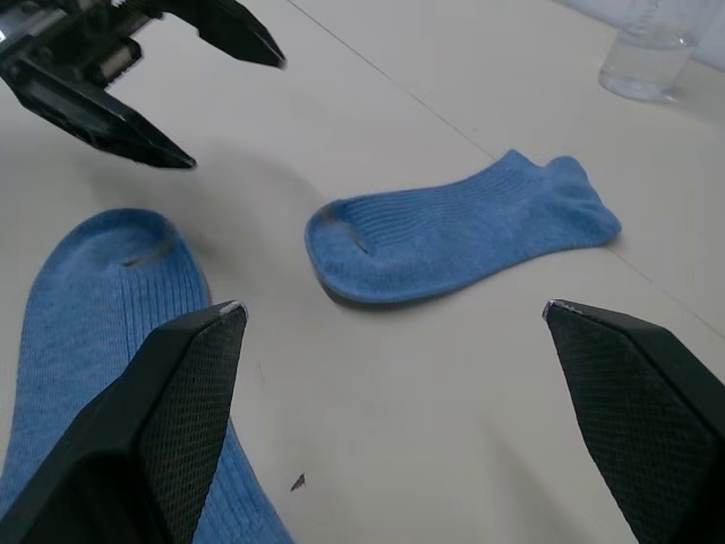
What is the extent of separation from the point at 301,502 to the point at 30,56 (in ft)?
0.650

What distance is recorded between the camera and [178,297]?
200 millimetres

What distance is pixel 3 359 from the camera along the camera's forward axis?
0.179m

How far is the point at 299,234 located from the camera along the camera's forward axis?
24.1 cm

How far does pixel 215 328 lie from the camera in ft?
0.271

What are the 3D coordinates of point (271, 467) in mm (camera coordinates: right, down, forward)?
(-33, 71, 158)

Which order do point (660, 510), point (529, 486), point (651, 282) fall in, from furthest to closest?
point (651, 282) → point (529, 486) → point (660, 510)

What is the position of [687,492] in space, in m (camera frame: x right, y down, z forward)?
(0.045, 0.031, 0.060)

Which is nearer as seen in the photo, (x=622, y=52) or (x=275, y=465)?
(x=275, y=465)

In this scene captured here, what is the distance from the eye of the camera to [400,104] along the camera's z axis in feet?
1.150

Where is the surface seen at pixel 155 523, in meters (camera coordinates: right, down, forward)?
(-0.028, 0.035, 0.059)

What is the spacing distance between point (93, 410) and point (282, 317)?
5.65 inches

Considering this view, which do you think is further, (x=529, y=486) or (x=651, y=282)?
(x=651, y=282)

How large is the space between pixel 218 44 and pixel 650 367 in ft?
0.792

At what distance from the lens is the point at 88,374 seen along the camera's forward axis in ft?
0.566

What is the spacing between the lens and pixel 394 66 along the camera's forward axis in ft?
1.323

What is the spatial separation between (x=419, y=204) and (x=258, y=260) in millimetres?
100

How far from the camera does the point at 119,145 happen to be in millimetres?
182

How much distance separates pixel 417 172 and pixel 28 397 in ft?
0.762

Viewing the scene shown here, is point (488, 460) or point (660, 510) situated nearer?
point (660, 510)

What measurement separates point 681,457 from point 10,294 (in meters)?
0.251

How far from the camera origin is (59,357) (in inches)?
7.01

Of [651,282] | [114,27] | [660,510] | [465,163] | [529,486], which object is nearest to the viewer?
[660,510]
